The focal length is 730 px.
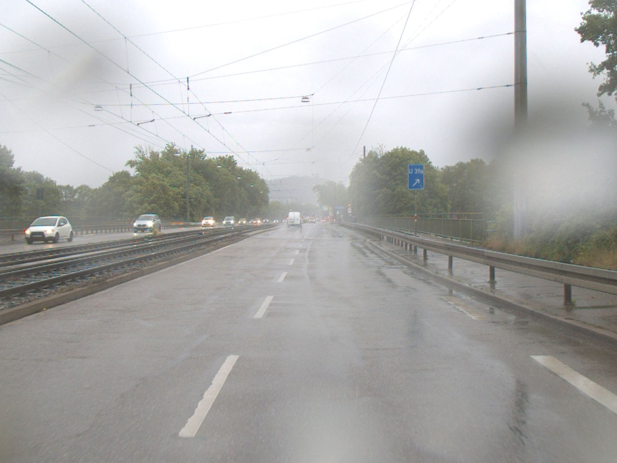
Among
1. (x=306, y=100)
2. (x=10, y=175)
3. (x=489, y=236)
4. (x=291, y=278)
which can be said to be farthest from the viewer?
(x=10, y=175)

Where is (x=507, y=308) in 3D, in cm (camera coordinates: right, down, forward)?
(334, 123, 1208)

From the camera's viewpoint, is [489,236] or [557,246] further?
[489,236]

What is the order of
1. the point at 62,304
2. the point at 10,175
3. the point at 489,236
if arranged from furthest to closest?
1. the point at 10,175
2. the point at 489,236
3. the point at 62,304

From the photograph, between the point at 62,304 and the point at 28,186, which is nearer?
the point at 62,304

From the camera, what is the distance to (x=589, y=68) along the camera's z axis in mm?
24768

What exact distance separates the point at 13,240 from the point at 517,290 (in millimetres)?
39379

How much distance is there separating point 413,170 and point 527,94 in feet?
16.2

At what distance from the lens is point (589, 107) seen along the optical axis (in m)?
24.8

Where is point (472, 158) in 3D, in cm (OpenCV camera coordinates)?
(618, -263, 2705)

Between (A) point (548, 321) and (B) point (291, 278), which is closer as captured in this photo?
(A) point (548, 321)

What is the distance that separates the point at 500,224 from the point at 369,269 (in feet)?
17.5

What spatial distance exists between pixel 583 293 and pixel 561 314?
7.58 feet

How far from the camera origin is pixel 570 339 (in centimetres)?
905

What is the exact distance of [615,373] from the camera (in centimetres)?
706

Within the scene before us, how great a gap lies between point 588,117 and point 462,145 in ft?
15.1

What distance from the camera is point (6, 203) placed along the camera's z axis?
5629cm

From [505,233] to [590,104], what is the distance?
18.1ft

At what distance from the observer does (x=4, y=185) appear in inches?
2182

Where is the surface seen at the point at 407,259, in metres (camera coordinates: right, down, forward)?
(3.25, 0.88, 23.79)

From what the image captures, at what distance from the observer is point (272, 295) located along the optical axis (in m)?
13.9

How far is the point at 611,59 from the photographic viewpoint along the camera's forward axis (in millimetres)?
24537

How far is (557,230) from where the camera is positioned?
72.9 ft
